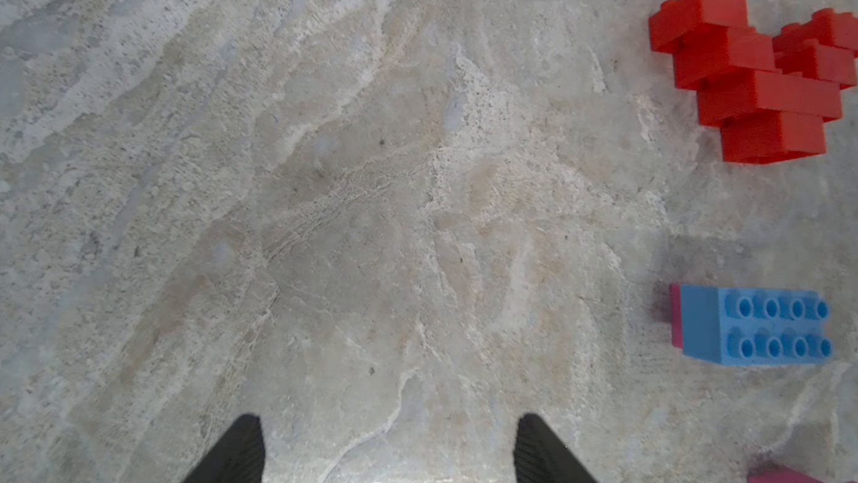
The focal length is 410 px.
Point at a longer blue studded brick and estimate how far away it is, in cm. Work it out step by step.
Location: (742, 325)
Edges: (679, 323), (821, 331)
Apparent size = √((821 − 679)² + (331 − 323)²) = 142 px
True size ≈ 6.7 cm
Depth = focal length × true size / apparent size = 410 × 6.7 / 142 = 19.3 cm
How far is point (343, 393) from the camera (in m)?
0.17
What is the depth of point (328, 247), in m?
0.18
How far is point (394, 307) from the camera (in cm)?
18.3
